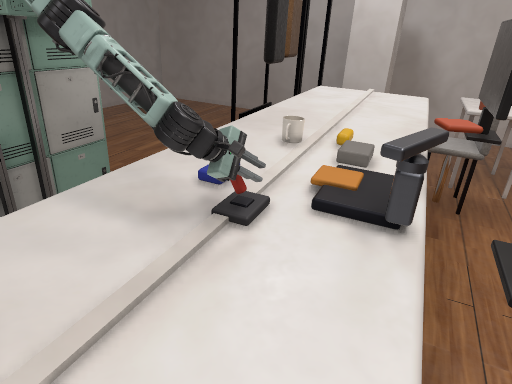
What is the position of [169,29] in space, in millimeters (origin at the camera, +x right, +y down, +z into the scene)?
(-1532, -2877, 6272)

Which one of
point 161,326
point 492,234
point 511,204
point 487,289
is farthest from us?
point 511,204

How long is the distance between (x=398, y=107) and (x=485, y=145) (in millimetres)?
804

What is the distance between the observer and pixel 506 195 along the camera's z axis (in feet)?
10.42

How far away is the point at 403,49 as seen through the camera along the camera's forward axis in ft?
16.08

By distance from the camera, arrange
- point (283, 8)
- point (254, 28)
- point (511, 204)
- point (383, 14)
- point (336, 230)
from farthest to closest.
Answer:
point (254, 28) → point (383, 14) → point (283, 8) → point (511, 204) → point (336, 230)

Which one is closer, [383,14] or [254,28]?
[383,14]

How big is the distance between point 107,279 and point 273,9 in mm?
3279

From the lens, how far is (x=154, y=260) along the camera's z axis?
2.158 ft

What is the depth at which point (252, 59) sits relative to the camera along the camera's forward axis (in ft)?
19.17

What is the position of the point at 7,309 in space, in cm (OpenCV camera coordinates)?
(-38.5, 18.2, 54.9)

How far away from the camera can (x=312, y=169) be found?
46.65 inches

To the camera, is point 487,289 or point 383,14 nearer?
point 487,289

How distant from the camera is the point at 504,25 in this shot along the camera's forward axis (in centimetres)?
166.9

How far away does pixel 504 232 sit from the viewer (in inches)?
103.30

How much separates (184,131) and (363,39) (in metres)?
3.84

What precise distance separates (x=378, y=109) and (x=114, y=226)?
6.236ft

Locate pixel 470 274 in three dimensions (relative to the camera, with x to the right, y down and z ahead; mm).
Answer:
(1287, 495, 2126)

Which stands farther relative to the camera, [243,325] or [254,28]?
[254,28]

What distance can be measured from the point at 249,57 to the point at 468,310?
16.603ft

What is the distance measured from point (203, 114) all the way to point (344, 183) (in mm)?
4919

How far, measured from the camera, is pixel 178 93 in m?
6.67

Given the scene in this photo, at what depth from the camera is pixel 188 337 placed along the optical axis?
518mm
